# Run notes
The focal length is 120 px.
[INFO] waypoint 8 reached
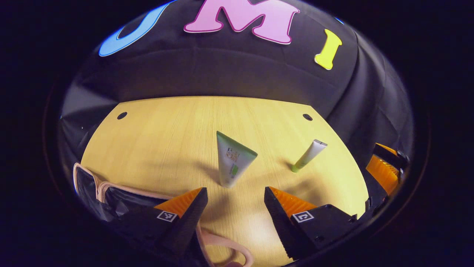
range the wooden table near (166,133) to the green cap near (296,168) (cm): 37.6
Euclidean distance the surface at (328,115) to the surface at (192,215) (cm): 90.4
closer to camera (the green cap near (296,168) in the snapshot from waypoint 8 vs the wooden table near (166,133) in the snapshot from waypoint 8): green cap
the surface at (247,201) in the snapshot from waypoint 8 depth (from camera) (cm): 20.4
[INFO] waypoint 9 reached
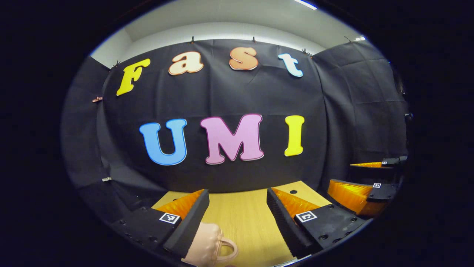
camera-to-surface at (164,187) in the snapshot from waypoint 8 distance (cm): 19.8
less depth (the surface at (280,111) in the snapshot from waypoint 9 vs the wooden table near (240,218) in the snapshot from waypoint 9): wooden table near (240,218) in the snapshot from waypoint 9
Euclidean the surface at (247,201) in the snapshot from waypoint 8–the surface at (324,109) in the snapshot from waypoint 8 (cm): 73.3
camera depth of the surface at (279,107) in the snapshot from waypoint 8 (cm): 50.5
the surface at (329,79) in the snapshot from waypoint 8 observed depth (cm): 39.3
